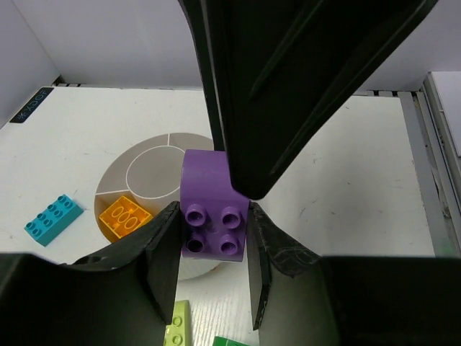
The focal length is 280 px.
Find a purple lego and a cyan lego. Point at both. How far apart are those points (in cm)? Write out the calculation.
Purple lego: pixel (213, 208), depth ≈ 13.3 cm
Cyan lego: pixel (60, 214), depth ≈ 36.5 cm
Difference in the image plane ≈ 21.2 cm
Depth difference = 36.5 − 13.3 = 23.2 cm
Straight-line distance = √(difference in the image plane² + depth difference²) = √(21.2² + 23.2²) = 31.4 cm
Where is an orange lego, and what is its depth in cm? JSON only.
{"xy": [124, 216], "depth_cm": 26.4}
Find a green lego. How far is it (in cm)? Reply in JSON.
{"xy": [178, 334], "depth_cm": 26.8}
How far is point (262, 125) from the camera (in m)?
0.094
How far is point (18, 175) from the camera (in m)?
0.447
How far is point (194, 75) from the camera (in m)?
0.568
